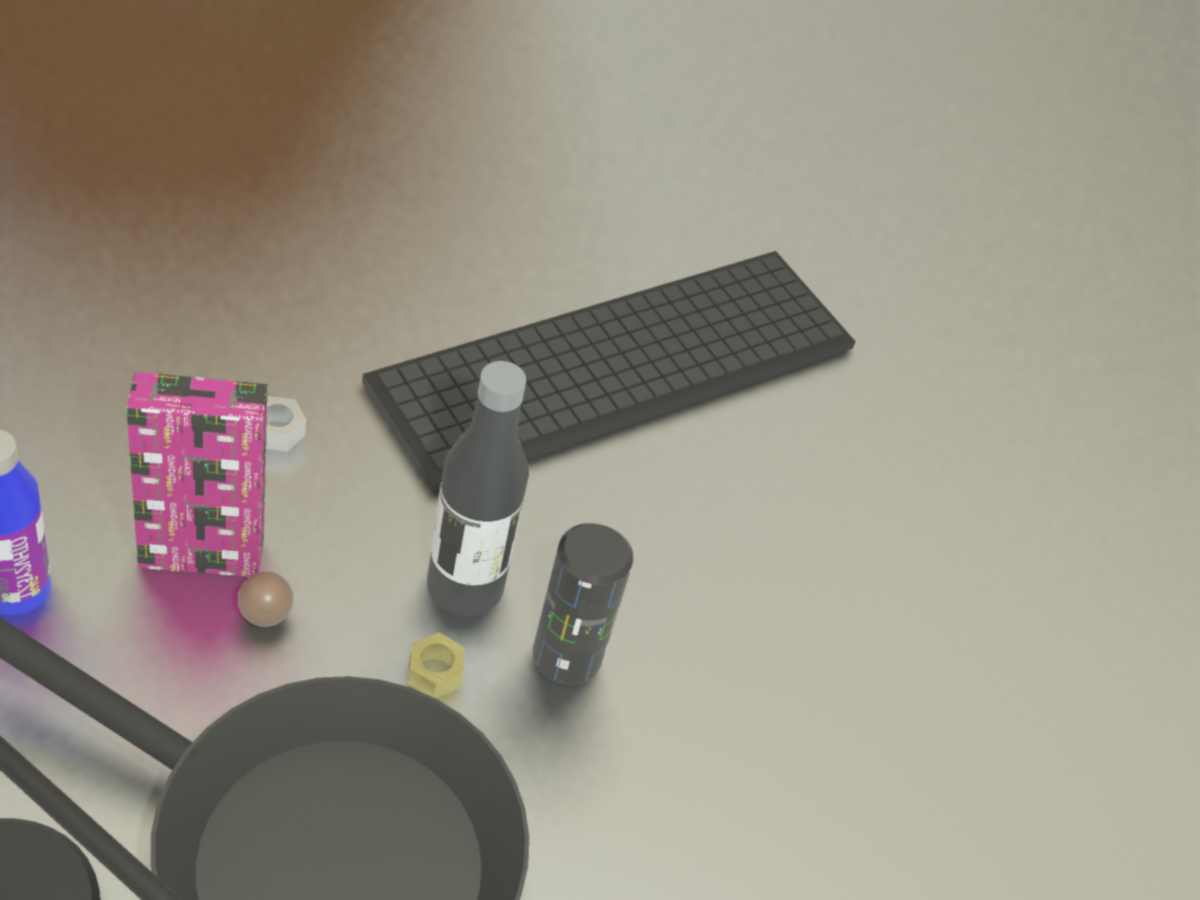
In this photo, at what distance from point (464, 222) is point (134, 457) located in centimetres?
49.9

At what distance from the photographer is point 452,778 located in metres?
1.106

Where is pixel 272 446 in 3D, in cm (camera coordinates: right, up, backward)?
(-26.1, 0.3, -127.8)

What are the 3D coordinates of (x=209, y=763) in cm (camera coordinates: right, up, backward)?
(-25.9, -20.8, -106.2)

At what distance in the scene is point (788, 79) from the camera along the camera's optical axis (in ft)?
5.716

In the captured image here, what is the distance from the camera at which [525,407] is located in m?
1.336

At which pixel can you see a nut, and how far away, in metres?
(438, 651), 1.171 metres

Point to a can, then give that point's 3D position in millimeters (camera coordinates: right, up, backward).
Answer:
(582, 602), at (-12, -105, -1103)

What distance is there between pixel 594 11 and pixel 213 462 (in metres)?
0.866

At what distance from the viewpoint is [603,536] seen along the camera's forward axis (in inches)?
43.66

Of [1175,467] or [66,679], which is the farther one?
[1175,467]

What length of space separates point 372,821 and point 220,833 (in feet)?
0.327

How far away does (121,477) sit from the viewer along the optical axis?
1.238m

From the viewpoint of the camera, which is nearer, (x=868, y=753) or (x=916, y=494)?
(x=868, y=753)

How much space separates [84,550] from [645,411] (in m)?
0.468

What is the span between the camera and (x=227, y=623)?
116.9 cm

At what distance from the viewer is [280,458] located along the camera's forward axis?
1.277 meters

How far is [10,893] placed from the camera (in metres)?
0.993

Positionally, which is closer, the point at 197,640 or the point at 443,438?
the point at 197,640
